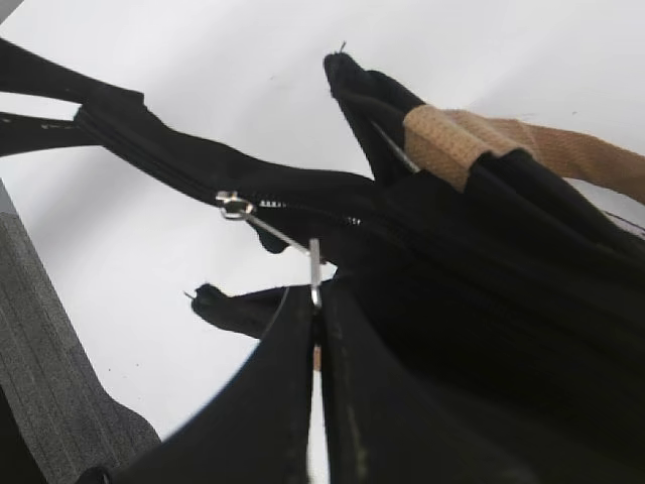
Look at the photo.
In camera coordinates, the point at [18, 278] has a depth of 160.0 centimeters.
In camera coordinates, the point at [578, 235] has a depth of 14.7 centimeters.
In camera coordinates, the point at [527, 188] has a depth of 15.8 centimeters.
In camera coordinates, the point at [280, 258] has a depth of 37.3 centimeters.
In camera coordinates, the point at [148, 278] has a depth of 41.2 centimeters.
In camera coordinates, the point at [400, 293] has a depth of 15.8 centimeters.
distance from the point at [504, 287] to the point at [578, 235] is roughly 2.7 centimeters
